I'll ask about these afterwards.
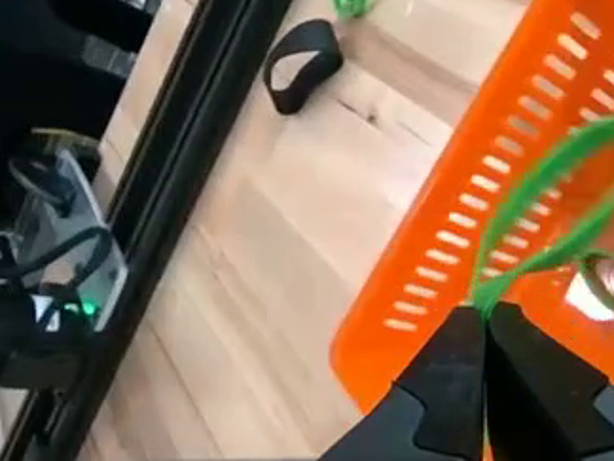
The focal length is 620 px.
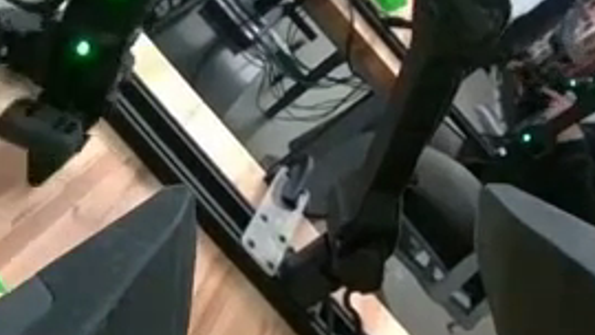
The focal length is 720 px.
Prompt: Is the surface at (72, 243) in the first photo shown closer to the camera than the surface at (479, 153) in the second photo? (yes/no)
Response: Yes.

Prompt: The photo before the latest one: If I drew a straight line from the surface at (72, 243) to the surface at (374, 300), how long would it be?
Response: Approx. 33.3 cm.

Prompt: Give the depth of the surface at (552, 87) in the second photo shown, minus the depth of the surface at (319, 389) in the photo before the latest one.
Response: 165.5 cm.

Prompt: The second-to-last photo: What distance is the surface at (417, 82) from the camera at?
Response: Approx. 27.9 cm.

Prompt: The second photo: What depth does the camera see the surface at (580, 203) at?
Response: Approx. 200.0 cm.

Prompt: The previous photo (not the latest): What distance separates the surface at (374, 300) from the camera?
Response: Approx. 19.9 cm.

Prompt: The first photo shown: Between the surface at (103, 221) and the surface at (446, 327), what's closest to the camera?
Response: The surface at (446, 327).

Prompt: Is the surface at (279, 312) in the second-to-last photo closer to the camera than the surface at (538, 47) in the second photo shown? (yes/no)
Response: Yes.

